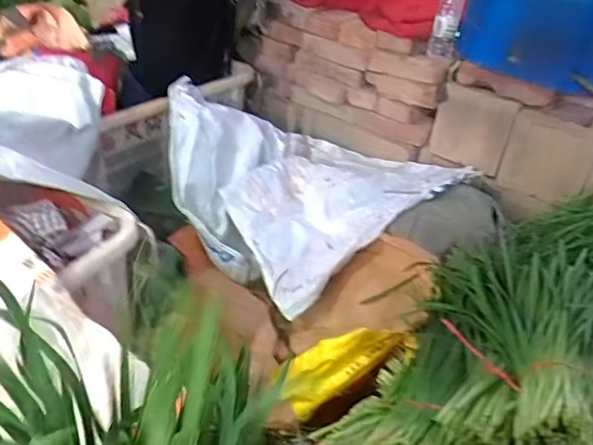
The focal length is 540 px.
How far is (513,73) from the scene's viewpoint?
1.325 metres

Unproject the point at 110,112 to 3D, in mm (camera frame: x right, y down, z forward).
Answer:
(-457, -270, 1315)

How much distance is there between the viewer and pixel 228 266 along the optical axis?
1.232 meters

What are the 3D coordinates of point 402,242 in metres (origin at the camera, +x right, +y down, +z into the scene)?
(0.227, 0.043, 1.155)

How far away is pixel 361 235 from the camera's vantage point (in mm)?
1233

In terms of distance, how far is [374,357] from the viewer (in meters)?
0.931

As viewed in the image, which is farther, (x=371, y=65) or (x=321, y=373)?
(x=371, y=65)

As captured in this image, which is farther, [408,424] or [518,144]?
[518,144]

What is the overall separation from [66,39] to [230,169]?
2.045 feet

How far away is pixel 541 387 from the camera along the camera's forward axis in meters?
0.565

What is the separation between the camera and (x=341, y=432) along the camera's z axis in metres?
0.787

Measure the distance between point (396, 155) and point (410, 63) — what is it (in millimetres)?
263

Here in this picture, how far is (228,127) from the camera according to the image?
1384 mm

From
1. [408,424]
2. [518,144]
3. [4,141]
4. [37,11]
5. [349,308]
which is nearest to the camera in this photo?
[408,424]

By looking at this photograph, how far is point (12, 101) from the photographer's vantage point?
123.0 cm

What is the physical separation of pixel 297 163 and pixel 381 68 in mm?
380

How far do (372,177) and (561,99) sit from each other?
1.627 feet

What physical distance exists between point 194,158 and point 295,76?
58.6 centimetres

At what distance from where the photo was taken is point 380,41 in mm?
1529

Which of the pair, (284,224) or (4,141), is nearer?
(4,141)

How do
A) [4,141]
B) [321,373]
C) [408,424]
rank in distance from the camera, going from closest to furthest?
[408,424] → [321,373] → [4,141]

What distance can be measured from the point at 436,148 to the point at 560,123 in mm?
302

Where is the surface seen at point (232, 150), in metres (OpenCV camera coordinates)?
(-0.161, -0.182, 1.349)
